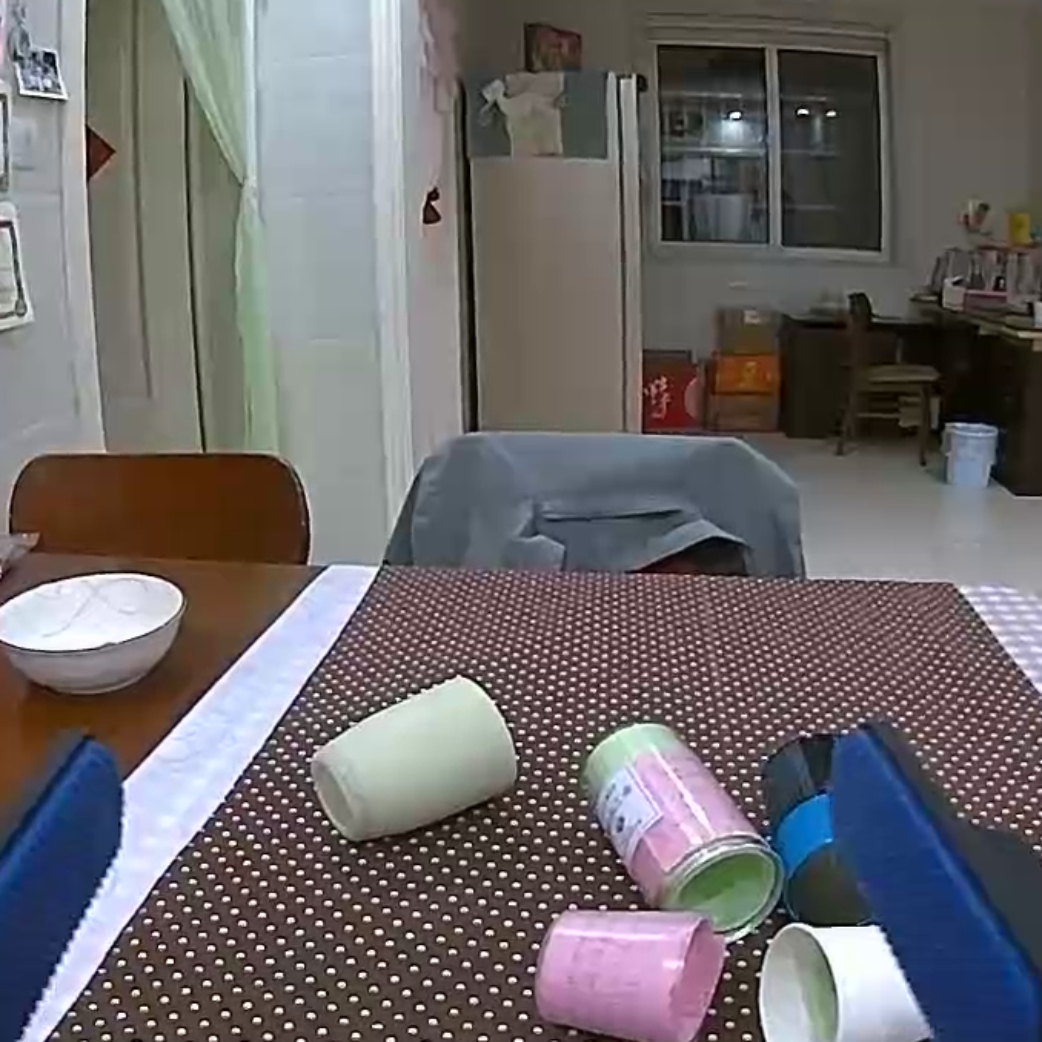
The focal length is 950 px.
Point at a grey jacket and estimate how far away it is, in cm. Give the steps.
Pixel: (595, 506)
Endpoints: (404, 499), (799, 507)
Size in pixels = √((799 - 404)² + (507 - 499)²) = 395 px
Real size ≈ 50.6 cm
Distance = focal length × real size / size in pixels = 950 × 50.6 / 395 = 121.7 cm
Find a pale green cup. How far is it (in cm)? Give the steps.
Pixel: (414, 759)
Endpoints: (389, 708), (437, 822)
Size in pixels = √((437 - 389)² + (822 - 708)²) = 124 px
Real size ≈ 7.4 cm
Distance = focal length × real size / size in pixels = 950 × 7.4 / 124 = 56.7 cm
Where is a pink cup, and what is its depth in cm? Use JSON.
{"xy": [629, 978], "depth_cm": 35.6}
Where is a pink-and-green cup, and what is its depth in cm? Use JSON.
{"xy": [680, 816], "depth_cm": 44.9}
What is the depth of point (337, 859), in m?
0.517
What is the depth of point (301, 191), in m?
2.503
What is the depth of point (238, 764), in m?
0.619
